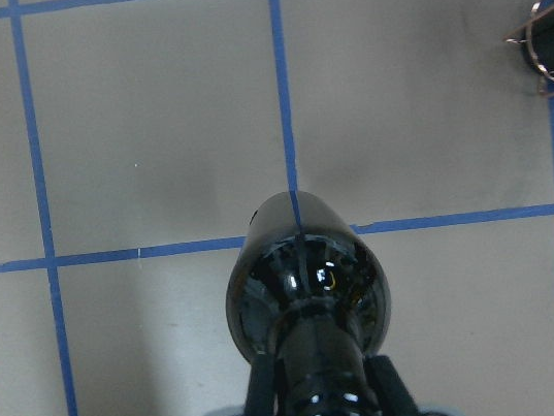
Q: Of point (352, 358) and the spot at pixel (308, 297), which lies nearer to the camera?
A: point (352, 358)
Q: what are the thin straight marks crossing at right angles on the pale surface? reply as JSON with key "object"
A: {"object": "grid lines"}
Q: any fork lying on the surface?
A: No, there's no fork in view.
Q: Depth estimate for point (176, 300), please. Answer in cm. Number only.
A: 45.9
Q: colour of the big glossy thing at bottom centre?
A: black or very dark
Q: Camera distance of point (467, 178) (cm)? Number only.
A: 43.3
